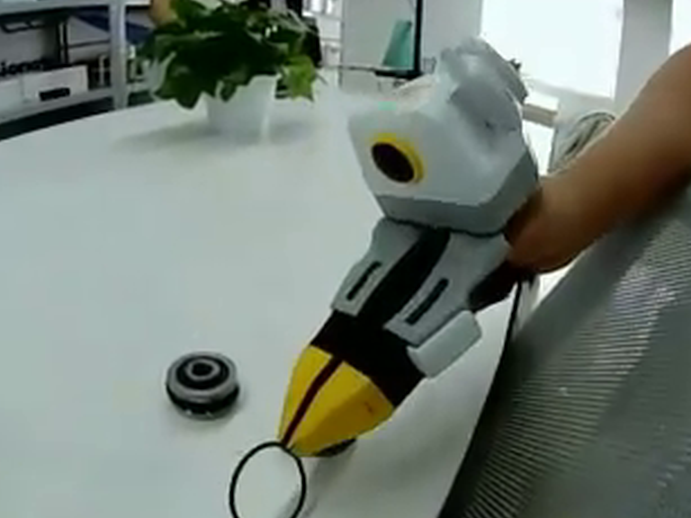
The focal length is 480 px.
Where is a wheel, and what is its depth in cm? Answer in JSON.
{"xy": [201, 381], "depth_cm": 27.0}
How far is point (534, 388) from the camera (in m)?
0.282
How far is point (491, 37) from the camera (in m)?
4.426
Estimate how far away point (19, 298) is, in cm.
37.6
